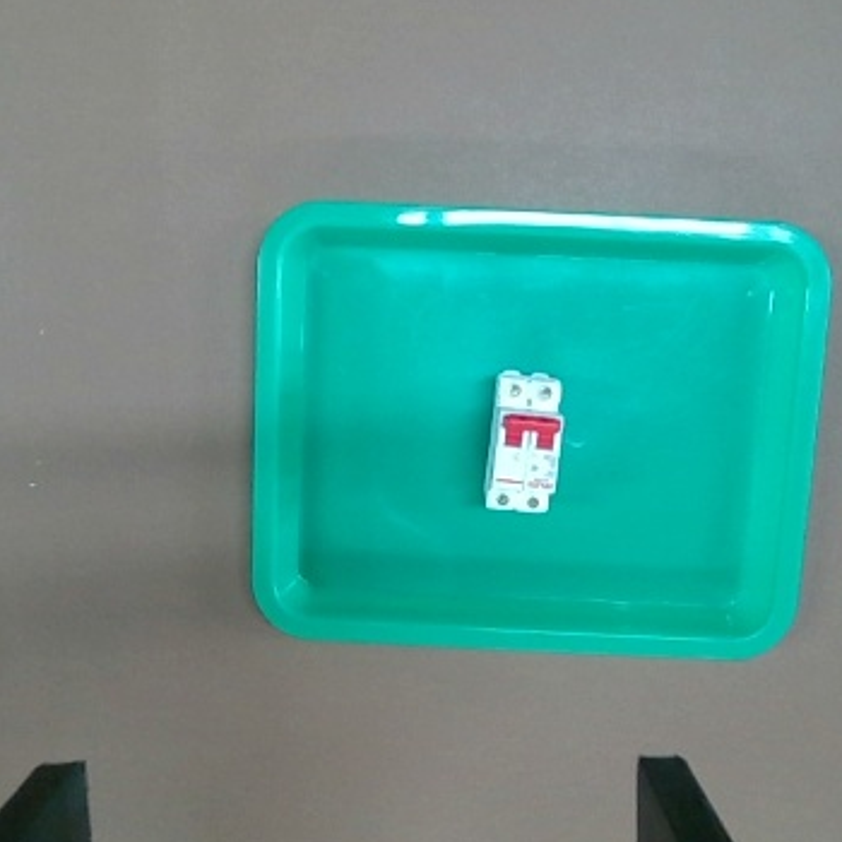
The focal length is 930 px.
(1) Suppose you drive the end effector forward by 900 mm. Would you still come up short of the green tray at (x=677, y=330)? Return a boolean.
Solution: False
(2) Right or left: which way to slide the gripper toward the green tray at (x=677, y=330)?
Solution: right
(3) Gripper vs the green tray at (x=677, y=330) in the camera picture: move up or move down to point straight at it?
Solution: up
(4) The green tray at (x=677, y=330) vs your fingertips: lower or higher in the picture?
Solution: Higher
